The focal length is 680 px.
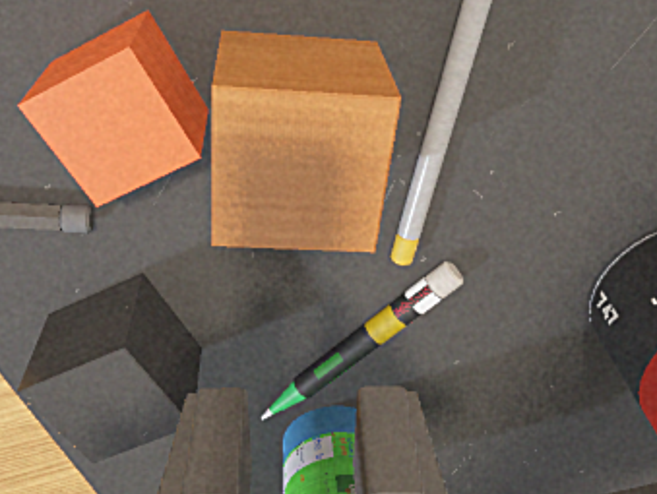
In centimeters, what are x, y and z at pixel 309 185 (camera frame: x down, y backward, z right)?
(-1.7, -18.2, -0.5)

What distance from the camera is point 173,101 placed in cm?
18.6

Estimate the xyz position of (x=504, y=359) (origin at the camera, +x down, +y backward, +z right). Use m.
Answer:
(0.048, -0.289, 0.075)

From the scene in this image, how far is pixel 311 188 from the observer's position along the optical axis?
0.598ft

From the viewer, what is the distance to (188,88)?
0.21 m

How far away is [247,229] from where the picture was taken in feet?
0.62

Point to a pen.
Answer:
[452,86]

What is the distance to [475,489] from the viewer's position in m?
0.34

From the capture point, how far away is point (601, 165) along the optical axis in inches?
9.44

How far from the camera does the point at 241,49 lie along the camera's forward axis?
7.47 inches

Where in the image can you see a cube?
(299, 142)

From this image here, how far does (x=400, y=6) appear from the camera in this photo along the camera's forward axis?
0.669 feet
